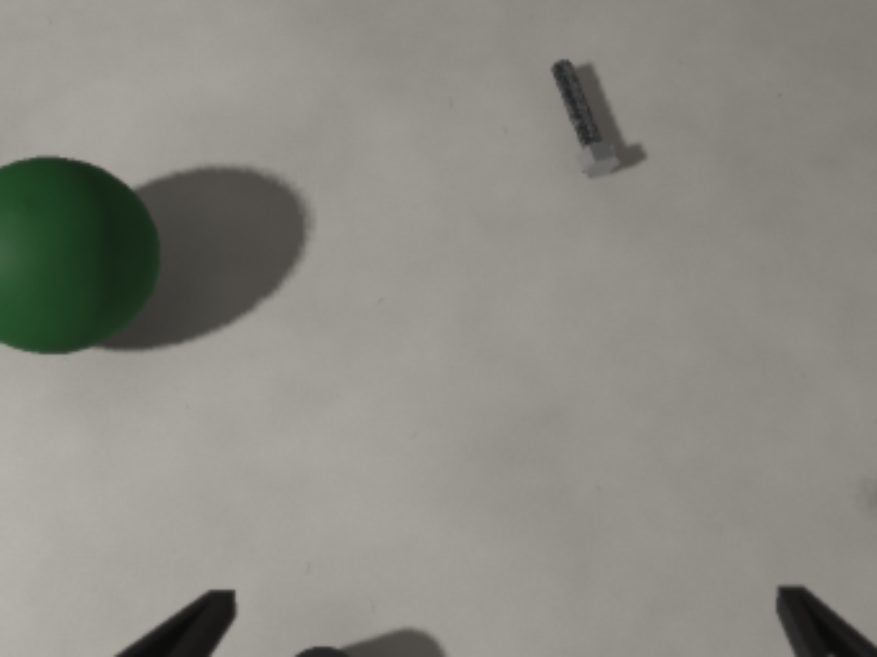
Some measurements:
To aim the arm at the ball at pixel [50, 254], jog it 13 cm left and 4 cm up.
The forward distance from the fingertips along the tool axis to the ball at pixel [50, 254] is 11 cm.
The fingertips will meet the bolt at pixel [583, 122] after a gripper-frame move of 2 cm right, 7 cm up and 21 cm forward.
